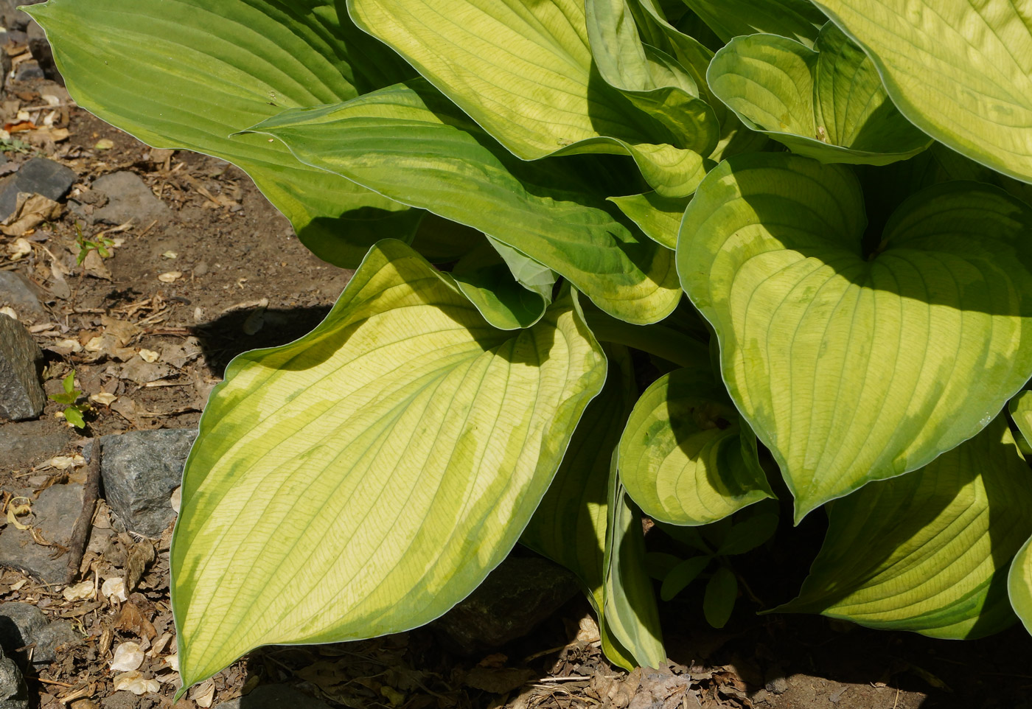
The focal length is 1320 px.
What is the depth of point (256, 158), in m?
0.61
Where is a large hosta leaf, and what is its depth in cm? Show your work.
Location: (369, 463)
Opposite edges: (178, 628), (567, 299)
Span in the image = sqrt((567 - 178)**2 + (628 - 299)**2) = 509 px
Actual span ~ 21.0 cm
Depth = focal length * actual span / span in the image = 1320 * 21.0 / 509 = 54.5 cm
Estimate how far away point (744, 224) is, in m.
0.52
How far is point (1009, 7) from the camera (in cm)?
52.2
